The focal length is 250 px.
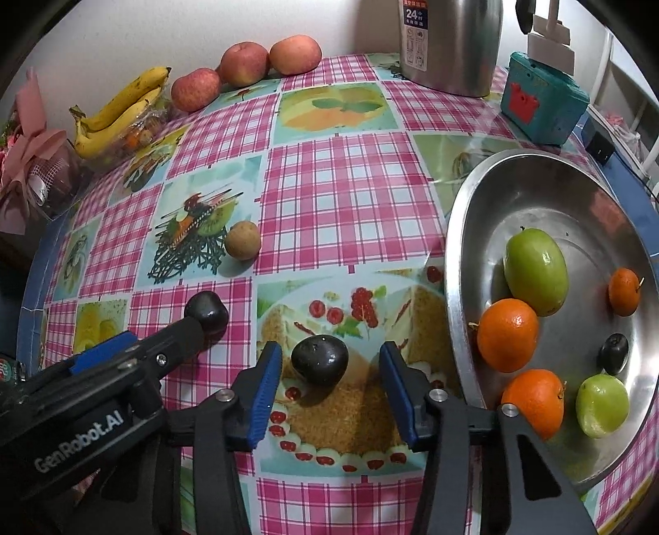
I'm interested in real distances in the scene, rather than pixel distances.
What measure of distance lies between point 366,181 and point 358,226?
38mm

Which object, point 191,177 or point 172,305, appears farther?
point 191,177

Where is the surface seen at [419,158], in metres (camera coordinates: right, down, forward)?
(0.070, -0.095, 0.167)

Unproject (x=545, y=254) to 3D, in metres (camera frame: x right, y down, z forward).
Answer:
(0.110, -0.015, 0.092)

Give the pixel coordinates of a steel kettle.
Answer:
(449, 41)

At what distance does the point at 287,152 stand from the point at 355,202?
0.082 meters

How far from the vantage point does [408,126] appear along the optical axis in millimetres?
182

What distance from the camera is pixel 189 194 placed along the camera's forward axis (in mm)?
193

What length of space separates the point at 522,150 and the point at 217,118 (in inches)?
12.44

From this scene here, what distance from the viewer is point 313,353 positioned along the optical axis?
0.111 m

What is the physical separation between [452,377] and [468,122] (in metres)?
0.225

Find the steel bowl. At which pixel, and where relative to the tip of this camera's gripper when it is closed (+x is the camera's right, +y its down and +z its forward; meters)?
(461, 231), offset (0.063, -0.061, -0.022)

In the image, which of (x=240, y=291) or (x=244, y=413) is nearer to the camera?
(x=244, y=413)

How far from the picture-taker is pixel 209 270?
158 mm

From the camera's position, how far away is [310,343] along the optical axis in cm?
11.4

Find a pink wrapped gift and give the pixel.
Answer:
(29, 165)

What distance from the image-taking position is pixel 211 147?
0.213 m

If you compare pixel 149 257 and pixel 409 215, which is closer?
pixel 409 215

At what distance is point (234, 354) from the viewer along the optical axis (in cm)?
13.5

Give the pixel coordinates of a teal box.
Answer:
(544, 99)

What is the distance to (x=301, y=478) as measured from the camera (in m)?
0.104
